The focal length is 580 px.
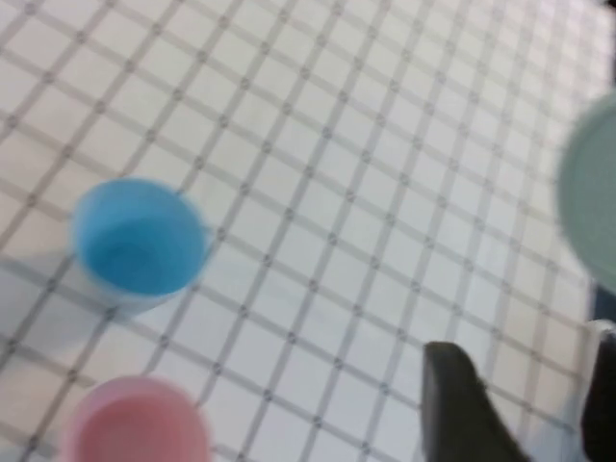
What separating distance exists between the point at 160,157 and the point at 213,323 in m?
0.141

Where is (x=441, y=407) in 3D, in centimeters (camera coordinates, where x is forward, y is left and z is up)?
(8.5, -2.0, -2.5)

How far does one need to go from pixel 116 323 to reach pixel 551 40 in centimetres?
58.8

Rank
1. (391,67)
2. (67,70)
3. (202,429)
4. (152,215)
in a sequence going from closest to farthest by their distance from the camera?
(202,429)
(152,215)
(67,70)
(391,67)

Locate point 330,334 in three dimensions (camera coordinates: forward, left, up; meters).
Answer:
(0.452, -0.020, -0.075)

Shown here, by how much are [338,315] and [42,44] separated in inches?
12.51

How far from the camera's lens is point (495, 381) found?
1.601 feet

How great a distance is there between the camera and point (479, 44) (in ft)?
2.118

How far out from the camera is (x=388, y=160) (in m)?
0.540

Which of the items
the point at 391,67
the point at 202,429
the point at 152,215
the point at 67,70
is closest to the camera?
the point at 202,429

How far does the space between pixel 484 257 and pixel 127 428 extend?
342 millimetres

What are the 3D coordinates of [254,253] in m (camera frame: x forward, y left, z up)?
(0.458, 0.039, -0.012)

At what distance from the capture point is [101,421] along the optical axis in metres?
0.334

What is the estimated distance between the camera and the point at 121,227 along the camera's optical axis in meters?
0.381

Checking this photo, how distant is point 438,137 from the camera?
572 mm

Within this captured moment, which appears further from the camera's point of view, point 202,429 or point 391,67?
point 391,67

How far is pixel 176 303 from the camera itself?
42.3cm

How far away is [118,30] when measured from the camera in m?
0.494

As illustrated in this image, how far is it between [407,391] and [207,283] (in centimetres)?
17.6

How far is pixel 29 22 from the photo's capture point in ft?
1.536

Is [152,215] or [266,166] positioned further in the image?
[266,166]

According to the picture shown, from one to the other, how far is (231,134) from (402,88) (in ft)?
0.633

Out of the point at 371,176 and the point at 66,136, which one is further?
the point at 371,176
